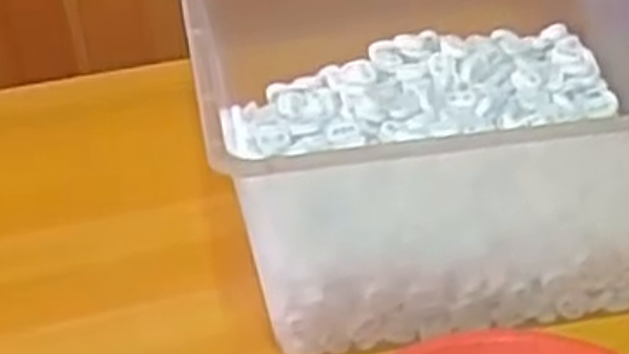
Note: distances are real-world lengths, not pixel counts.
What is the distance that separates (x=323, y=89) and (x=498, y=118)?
12.2cm

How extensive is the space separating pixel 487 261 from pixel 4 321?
27.9 centimetres

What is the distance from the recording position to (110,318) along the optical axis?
657mm

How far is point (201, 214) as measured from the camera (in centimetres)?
70.3

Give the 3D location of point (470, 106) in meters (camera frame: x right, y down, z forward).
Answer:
(0.100, -0.045, 0.718)

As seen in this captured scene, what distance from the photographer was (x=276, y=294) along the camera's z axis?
587 millimetres

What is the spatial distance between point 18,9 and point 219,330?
0.495m

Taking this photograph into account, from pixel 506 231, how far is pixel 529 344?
0.230 feet

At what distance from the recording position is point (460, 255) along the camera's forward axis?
0.599 m

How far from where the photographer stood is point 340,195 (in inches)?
25.44

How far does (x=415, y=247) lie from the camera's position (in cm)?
60.8

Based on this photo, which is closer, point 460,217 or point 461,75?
point 460,217

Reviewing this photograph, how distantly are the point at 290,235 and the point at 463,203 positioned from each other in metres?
0.100

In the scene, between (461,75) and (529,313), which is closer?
(529,313)

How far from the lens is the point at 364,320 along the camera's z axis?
0.591 metres

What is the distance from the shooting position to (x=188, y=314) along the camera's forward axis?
64.9 centimetres

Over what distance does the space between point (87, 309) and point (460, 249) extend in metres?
0.220

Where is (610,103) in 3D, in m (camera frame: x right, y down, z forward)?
(0.194, -0.049, 0.726)

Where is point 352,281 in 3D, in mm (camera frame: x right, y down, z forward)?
(20, 54, 581)

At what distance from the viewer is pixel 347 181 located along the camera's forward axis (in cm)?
65.7
